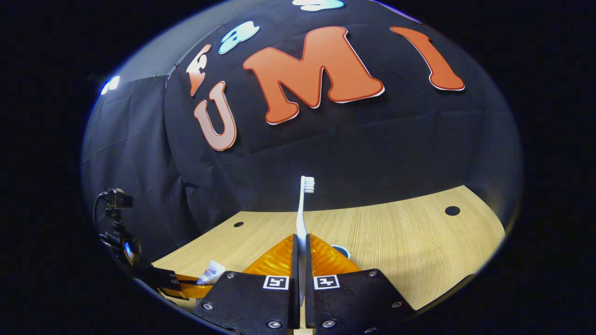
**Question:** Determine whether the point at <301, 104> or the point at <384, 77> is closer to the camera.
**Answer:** point at <384, 77>

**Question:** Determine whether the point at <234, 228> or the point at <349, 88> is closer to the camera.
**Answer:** point at <349, 88>

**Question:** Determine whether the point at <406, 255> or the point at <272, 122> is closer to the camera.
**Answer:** point at <406, 255>

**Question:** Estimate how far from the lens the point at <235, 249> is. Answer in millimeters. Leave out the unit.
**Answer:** 446

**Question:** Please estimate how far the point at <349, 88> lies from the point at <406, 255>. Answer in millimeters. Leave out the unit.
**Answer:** 482

